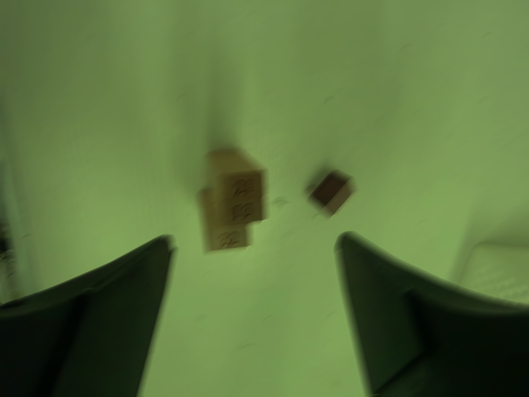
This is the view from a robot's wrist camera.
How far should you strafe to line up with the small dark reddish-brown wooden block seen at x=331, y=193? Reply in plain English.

For the small dark reddish-brown wooden block seen at x=331, y=193: 2.2 inches to the right.

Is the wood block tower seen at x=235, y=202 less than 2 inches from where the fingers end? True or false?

True

